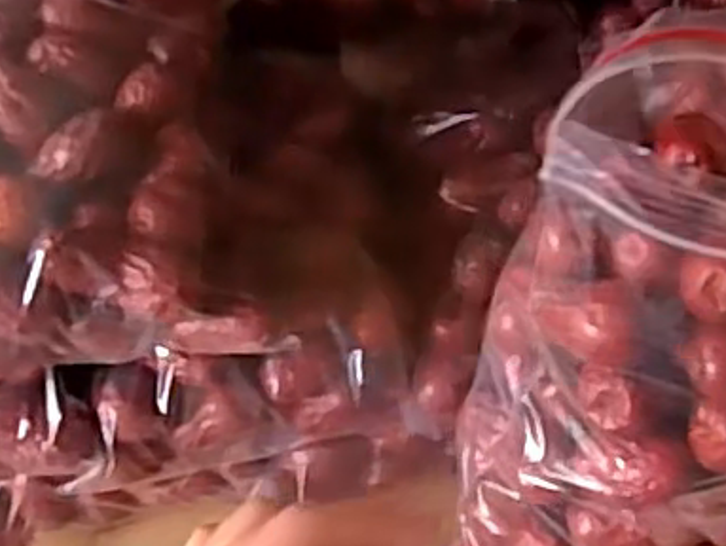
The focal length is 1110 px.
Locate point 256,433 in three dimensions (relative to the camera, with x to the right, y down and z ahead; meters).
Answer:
(-0.034, 0.052, 0.374)

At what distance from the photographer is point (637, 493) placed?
0.254 meters

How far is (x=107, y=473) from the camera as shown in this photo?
1.182 ft

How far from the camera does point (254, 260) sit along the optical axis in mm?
346

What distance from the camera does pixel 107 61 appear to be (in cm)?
34.1

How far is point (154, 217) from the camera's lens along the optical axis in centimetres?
31.5

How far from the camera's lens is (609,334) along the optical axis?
242mm

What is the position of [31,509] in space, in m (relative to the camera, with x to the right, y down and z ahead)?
(-0.114, 0.082, 0.409)

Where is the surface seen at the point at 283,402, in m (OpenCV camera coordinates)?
(-0.024, 0.041, 0.362)

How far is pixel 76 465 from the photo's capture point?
356 millimetres

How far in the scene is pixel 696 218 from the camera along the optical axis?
0.690 feet

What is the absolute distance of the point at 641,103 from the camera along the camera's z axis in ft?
1.451
